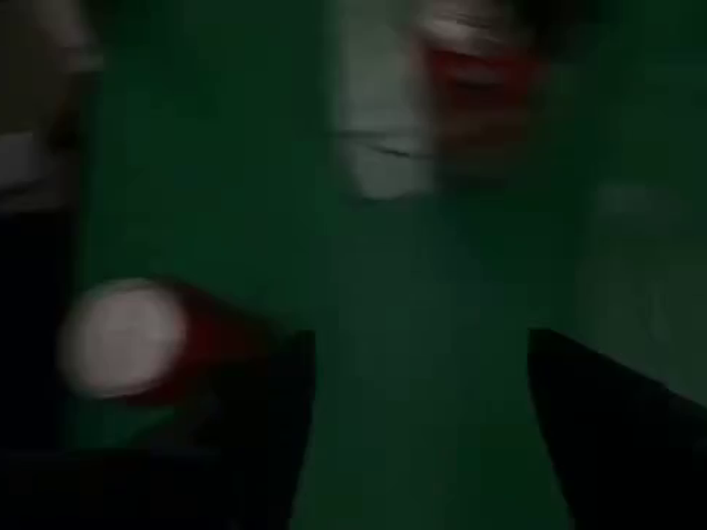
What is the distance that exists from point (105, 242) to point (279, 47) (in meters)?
0.215

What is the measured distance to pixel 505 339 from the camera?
307 millimetres

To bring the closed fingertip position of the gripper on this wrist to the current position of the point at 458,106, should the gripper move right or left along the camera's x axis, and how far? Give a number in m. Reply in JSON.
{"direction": "right", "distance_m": 0.043}

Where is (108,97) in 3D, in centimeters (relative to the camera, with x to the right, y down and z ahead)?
(-21.7, -14.8, 42.9)

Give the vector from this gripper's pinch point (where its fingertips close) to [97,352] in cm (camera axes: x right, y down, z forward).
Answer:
(-13.3, 2.2, 11.7)

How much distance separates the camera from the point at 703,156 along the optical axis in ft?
1.020

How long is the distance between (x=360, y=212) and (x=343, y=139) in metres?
0.063

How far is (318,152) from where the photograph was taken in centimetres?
37.2

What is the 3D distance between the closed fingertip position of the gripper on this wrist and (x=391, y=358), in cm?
21.5

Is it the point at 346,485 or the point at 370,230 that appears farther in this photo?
the point at 370,230

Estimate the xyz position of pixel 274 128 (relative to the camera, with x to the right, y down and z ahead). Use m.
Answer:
(-0.063, -0.109, 0.386)

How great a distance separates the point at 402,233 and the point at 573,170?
125 millimetres

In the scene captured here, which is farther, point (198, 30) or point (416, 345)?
point (198, 30)

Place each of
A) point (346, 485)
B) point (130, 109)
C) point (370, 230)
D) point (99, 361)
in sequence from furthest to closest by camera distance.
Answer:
point (130, 109), point (370, 230), point (346, 485), point (99, 361)

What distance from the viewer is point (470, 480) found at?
0.290 meters

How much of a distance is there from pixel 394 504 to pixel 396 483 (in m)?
0.012

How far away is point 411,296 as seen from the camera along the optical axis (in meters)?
0.327

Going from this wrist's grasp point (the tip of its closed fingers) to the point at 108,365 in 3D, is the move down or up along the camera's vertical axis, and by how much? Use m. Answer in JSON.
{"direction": "down", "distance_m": 0.027}

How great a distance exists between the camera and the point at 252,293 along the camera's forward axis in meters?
0.352

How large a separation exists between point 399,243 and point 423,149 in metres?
0.074

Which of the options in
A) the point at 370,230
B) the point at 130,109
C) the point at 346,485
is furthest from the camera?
the point at 130,109

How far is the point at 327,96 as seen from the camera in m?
0.384

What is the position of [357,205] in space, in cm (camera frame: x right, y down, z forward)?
(0.3, -4.4, 35.3)

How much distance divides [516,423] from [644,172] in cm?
18.7

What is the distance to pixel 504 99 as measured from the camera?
24.9 centimetres

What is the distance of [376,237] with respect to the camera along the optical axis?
0.344 meters

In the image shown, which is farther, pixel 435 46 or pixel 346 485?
pixel 346 485
